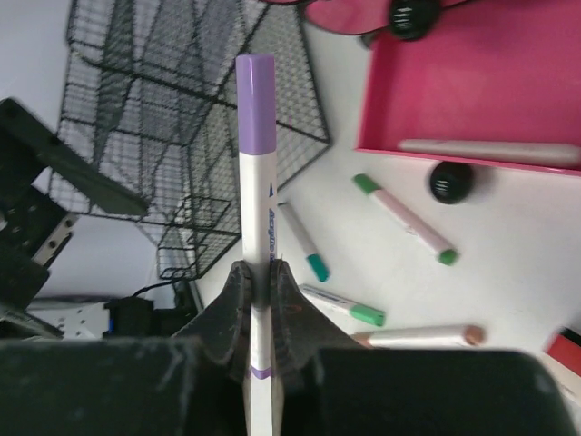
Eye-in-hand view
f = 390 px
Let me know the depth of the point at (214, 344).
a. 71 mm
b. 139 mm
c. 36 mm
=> a
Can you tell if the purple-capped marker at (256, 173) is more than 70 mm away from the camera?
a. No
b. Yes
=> b
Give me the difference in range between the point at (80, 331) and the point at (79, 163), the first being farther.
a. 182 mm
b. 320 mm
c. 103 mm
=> b
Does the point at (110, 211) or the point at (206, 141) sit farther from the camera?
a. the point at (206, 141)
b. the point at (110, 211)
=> a
